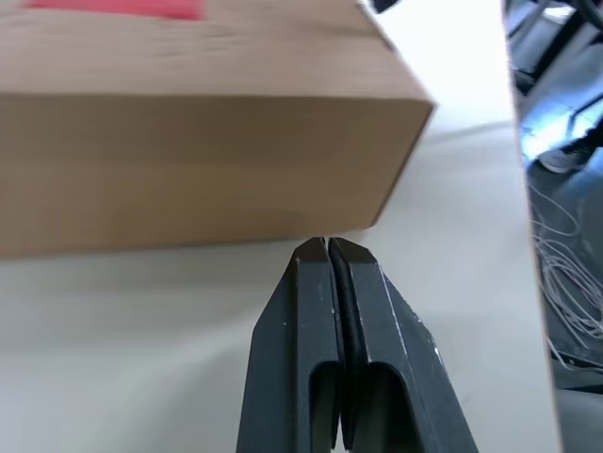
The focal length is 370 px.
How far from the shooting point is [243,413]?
54 mm

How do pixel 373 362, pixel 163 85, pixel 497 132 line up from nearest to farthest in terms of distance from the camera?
1. pixel 373 362
2. pixel 163 85
3. pixel 497 132

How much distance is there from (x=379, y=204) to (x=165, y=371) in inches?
3.22

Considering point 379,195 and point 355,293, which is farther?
point 379,195

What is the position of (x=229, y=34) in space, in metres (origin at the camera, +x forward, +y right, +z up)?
(0.099, -0.019, 0.052)

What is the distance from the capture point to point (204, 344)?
10.1 centimetres

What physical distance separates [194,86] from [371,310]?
6.0cm

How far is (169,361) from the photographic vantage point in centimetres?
9.7

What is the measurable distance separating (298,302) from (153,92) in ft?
0.176

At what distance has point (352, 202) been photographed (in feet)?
0.394

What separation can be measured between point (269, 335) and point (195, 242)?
2.37 inches

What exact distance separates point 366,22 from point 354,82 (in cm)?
4.3

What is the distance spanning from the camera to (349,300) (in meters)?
0.067

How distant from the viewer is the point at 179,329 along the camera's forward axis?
10.2 centimetres

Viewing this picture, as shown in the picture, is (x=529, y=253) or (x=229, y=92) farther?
(x=529, y=253)

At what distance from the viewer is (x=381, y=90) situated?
3.67 inches

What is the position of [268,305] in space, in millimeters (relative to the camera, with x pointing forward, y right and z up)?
(72, -6, -15)

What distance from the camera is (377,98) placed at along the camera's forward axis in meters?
0.091

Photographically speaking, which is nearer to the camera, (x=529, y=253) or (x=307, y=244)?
(x=307, y=244)

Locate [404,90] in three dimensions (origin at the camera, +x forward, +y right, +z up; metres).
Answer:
(0.096, 0.027, 0.036)

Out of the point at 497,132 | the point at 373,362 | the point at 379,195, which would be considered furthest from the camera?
the point at 497,132

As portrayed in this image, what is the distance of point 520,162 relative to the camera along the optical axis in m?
0.184
